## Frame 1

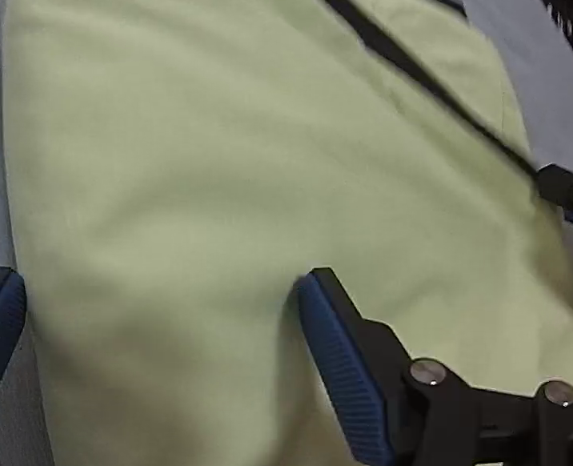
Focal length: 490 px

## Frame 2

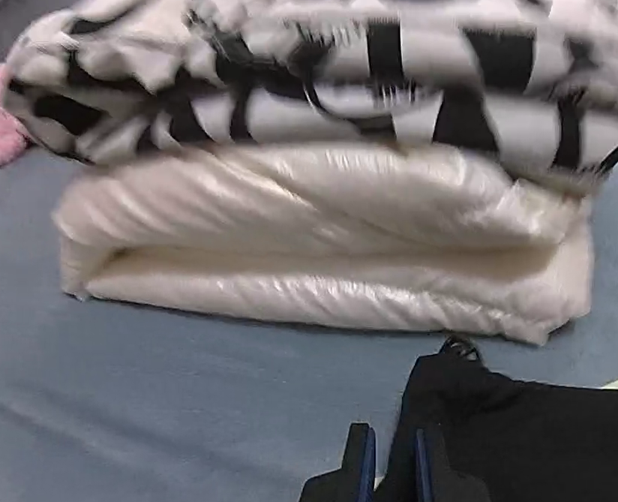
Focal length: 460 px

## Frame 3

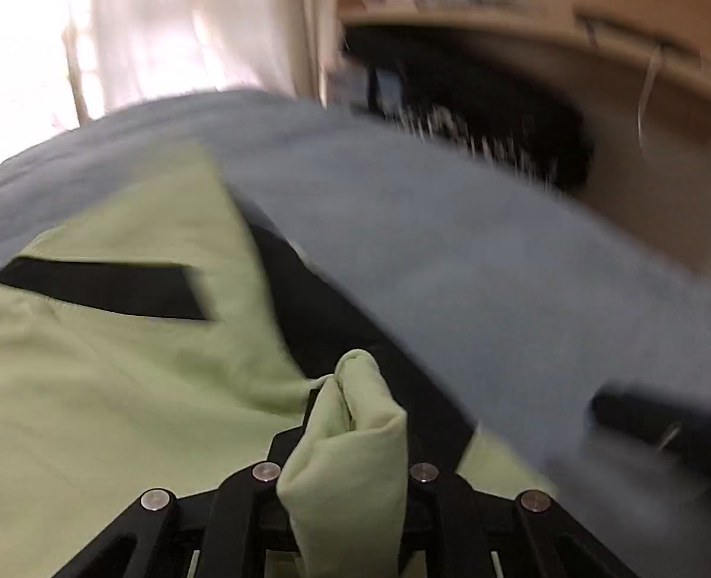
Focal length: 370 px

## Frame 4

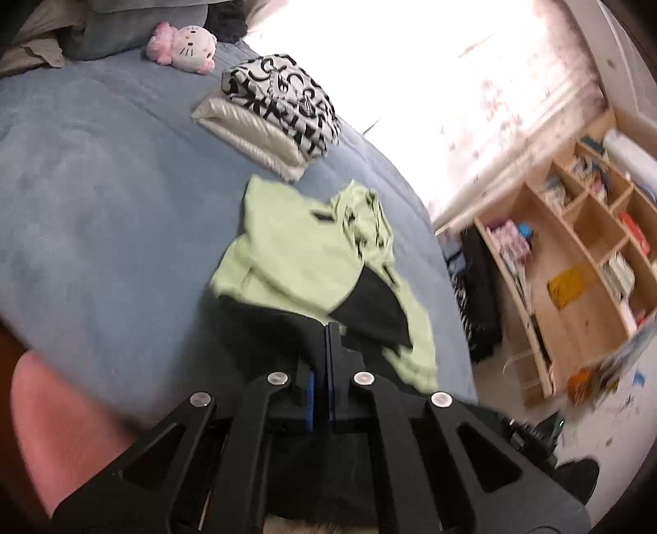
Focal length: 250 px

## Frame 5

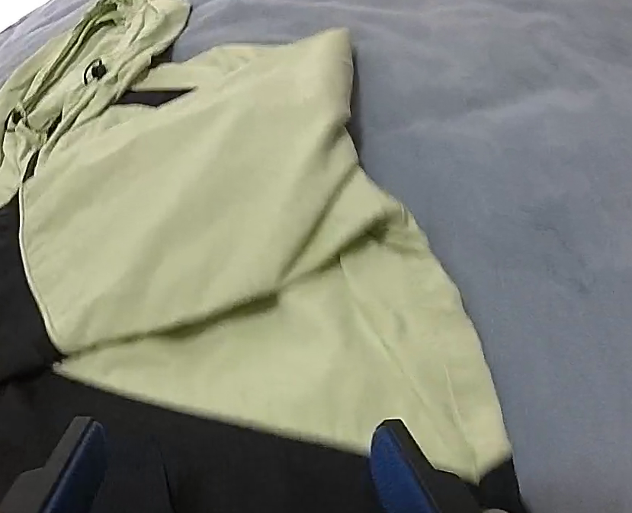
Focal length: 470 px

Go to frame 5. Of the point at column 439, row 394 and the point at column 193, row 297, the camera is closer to the point at column 439, row 394.
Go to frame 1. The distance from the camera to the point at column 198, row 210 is 5.5 in.
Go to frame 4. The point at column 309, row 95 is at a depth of 22.8 in.
